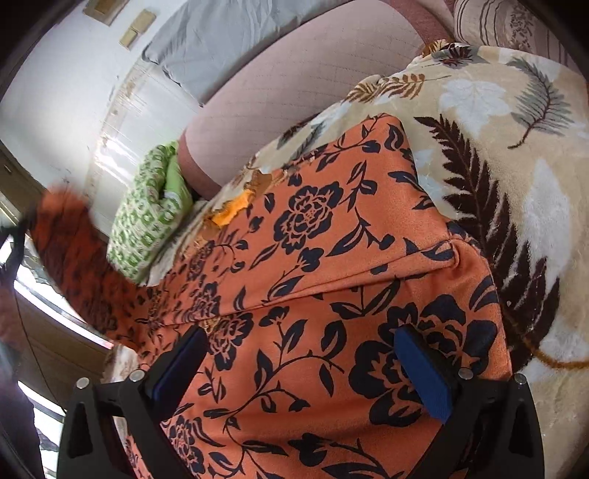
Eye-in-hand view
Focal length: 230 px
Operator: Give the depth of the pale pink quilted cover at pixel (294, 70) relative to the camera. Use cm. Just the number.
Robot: 35.8
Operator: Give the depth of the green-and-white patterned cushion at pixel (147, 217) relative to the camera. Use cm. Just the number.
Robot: 47.9
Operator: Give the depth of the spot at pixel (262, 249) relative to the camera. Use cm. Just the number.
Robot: 21.7
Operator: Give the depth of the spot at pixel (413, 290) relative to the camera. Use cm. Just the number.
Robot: 10.8
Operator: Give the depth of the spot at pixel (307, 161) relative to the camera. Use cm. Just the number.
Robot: 25.5
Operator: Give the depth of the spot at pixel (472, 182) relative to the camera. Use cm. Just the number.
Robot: 11.7
